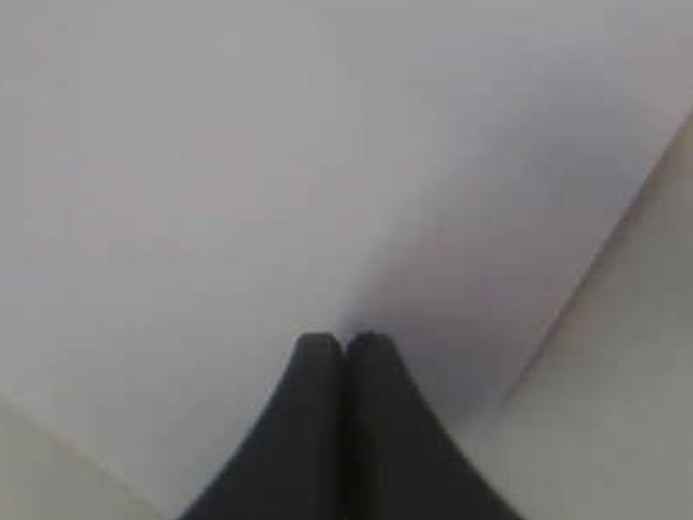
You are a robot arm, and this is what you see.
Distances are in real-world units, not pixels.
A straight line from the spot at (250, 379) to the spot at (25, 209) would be 2 inches long.
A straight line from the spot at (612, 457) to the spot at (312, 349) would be 2 inches long.
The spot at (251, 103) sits 5 inches from the camera.
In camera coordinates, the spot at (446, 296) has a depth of 5 inches.
